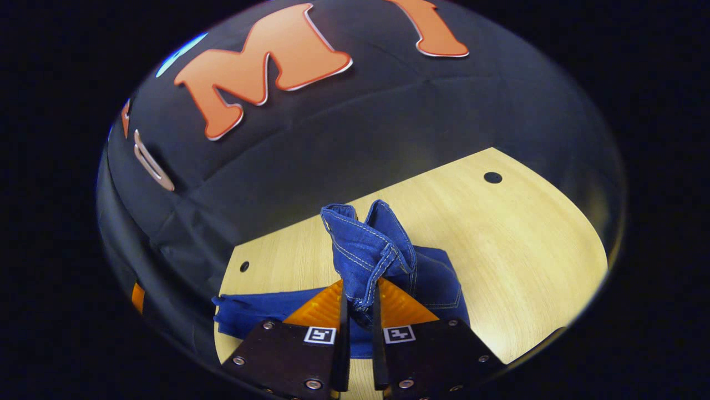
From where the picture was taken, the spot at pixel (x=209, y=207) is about 44 cm away.
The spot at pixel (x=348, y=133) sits 35 cm from the camera.
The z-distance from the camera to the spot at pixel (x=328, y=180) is 43 cm.
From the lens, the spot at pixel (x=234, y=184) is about 39 cm away.
